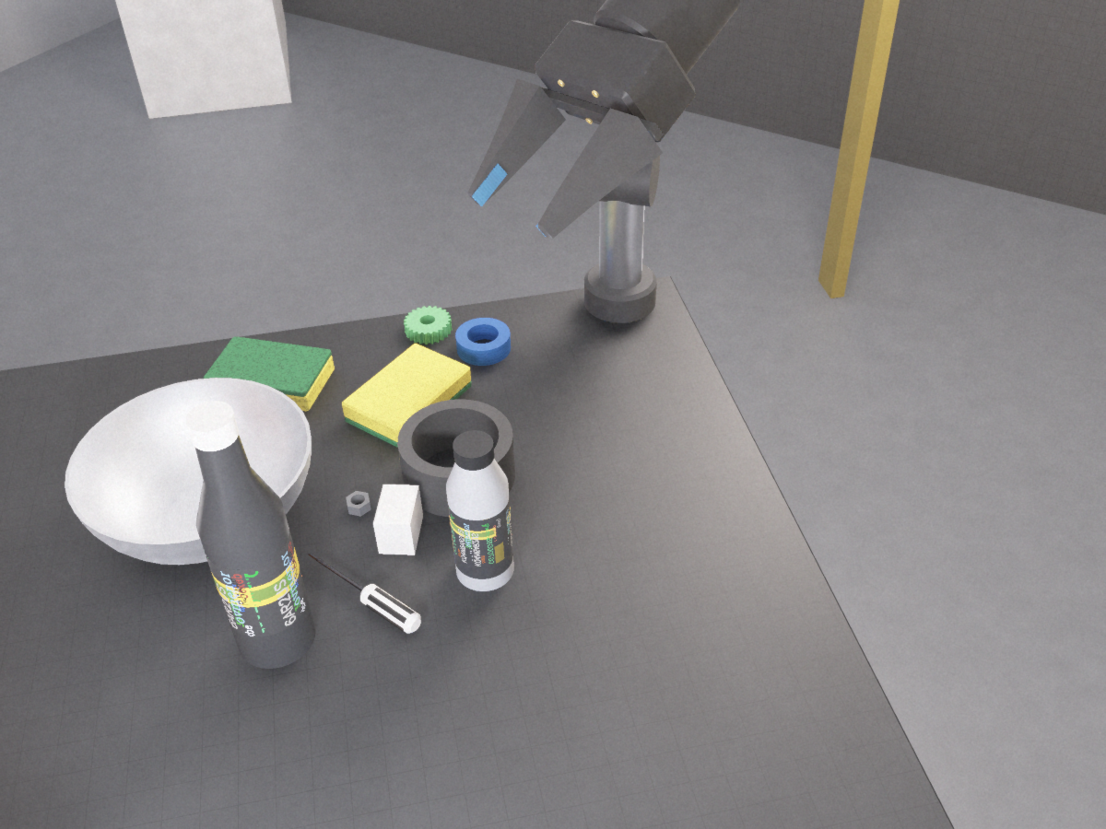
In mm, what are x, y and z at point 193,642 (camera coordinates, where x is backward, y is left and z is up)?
(-861, 280, -178)

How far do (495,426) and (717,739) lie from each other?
0.334m

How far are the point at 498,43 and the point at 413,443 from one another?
307.4 centimetres

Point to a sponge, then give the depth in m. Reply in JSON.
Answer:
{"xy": [405, 391], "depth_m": 1.043}

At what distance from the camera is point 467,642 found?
85.6cm

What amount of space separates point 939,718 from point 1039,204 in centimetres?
176.7

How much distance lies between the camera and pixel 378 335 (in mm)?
1150

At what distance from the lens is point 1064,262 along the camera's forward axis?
2.846 meters

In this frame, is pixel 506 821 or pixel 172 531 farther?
pixel 172 531

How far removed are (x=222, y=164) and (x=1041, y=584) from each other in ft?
8.294

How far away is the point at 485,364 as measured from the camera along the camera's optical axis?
1108 mm

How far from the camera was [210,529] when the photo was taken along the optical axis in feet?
2.454

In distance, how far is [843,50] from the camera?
10.274 feet

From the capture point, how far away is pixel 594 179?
65.7cm

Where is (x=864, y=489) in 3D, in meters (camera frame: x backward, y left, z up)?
(-2.257, -0.637, -0.153)

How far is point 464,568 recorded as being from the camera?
2.890ft

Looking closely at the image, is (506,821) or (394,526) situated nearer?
(506,821)

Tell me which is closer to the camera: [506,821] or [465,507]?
[506,821]
